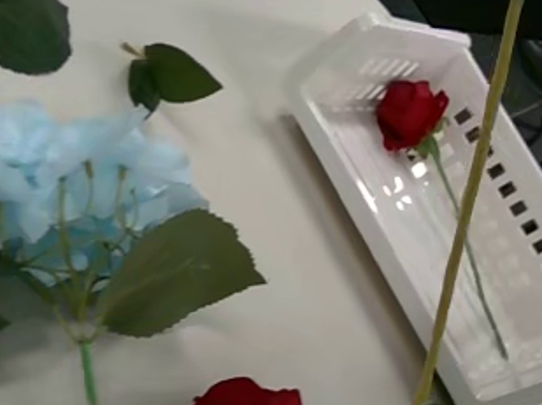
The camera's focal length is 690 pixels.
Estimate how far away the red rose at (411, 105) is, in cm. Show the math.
Real size ≈ 8.6 cm
Opposite edges: (386, 148), (427, 80)
Size in pixels = √((427 - 386)² + (148 - 80)²) = 79 px
Depth = focal length × real size / size in pixels = 690 × 8.6 / 79 = 75.1 cm
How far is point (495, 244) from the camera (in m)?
0.80
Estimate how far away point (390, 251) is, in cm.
60.1
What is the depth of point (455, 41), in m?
0.76
